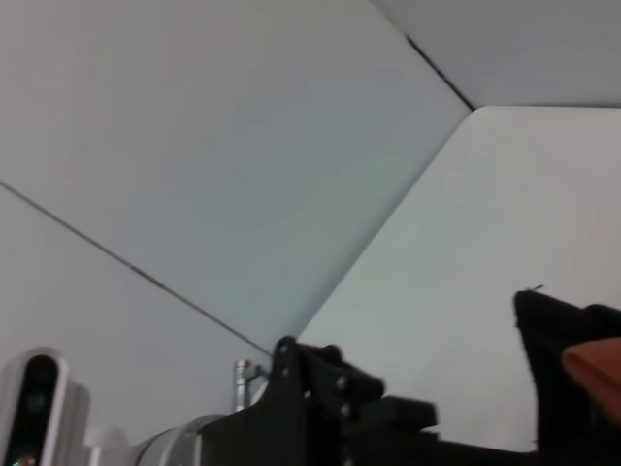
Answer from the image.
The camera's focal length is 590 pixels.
Prompt: Please compare the spot at pixel (332, 338) and the spot at pixel (16, 111) and say which is nearer to the camera. Use a full sentence.
Response: Looking at the spot at pixel (332, 338) and the spot at pixel (16, 111), the camera sits closer to the spot at pixel (16, 111).

Prompt: Measure the spot at pixel (332, 338) to the spot at pixel (64, 129), straight line. Use a full sentence.
Response: Measured in 3D, the distance from the spot at pixel (332, 338) to the spot at pixel (64, 129) is 13.4in.

Prompt: What is the distance between the camera and the spot at pixel (225, 75)? Use a full sentence.
Response: The camera's distance to the spot at pixel (225, 75) comes out to 23.8in.

Prompt: Give me the depth of the spot at pixel (337, 330). Use a full sentence.
Response: The distance from the camera to the spot at pixel (337, 330) is 25.2in.

